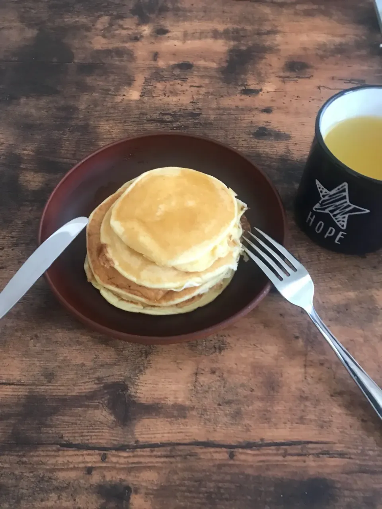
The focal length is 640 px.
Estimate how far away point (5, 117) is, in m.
0.644
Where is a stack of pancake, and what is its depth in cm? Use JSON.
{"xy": [165, 241], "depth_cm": 48.4}
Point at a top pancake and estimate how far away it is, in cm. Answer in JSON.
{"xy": [175, 215], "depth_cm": 49.7}
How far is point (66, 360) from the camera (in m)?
0.496
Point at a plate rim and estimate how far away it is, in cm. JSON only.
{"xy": [157, 338], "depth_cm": 46.7}
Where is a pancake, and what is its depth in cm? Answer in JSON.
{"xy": [123, 283], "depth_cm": 50.3}
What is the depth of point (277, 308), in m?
0.519
